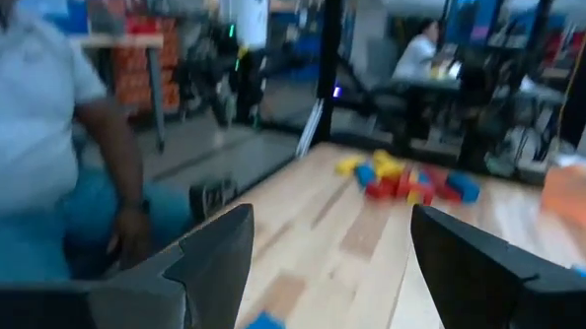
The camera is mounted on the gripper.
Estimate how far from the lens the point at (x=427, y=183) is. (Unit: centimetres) 58.1
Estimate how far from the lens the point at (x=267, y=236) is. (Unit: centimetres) 44.0
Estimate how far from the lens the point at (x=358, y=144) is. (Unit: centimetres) 80.1
